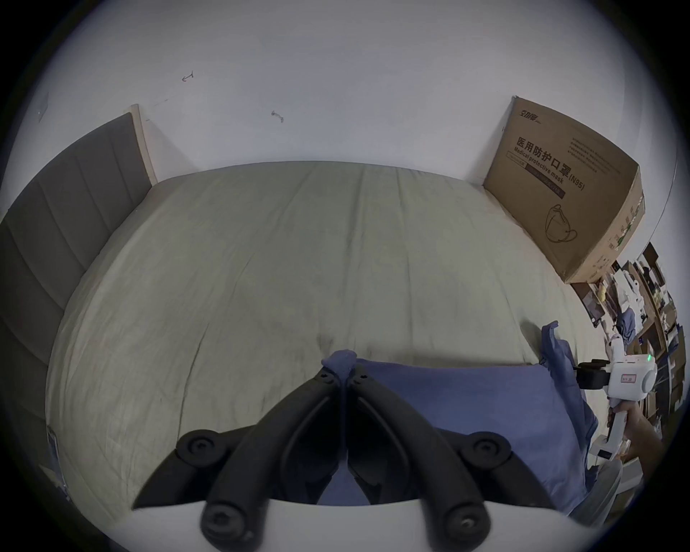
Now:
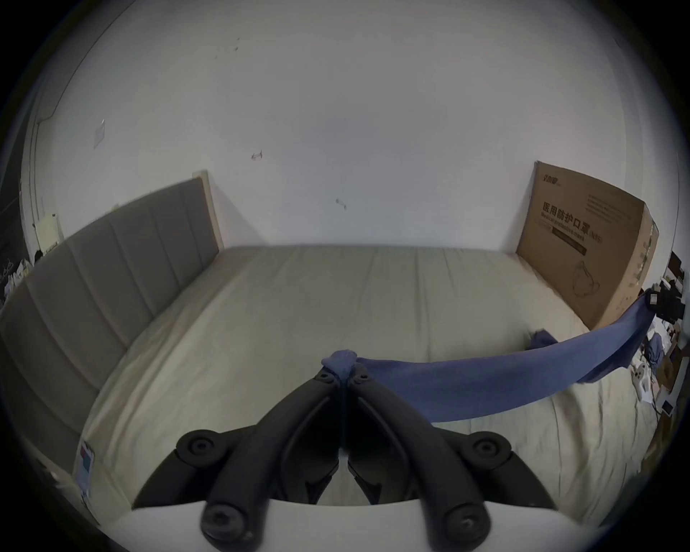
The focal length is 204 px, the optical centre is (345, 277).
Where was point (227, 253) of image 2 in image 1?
[159, 187]
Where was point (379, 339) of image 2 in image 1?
[296, 256]
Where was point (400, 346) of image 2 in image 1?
[322, 266]
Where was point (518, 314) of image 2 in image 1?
[481, 243]
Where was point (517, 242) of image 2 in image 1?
[484, 174]
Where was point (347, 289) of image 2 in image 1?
[271, 204]
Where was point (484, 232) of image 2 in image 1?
[446, 157]
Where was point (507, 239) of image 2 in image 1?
[473, 169]
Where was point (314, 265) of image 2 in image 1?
[241, 183]
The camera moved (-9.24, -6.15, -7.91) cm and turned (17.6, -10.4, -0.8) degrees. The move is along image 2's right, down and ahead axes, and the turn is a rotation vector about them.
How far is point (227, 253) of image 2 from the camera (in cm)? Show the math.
In image 1: (159, 187)
Lens distortion: too large to triangulate
Depth by eye ≈ 81.1 cm
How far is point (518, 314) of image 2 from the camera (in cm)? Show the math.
In image 1: (481, 243)
Lens distortion: too large to triangulate
Depth by eye ≈ 45.0 cm
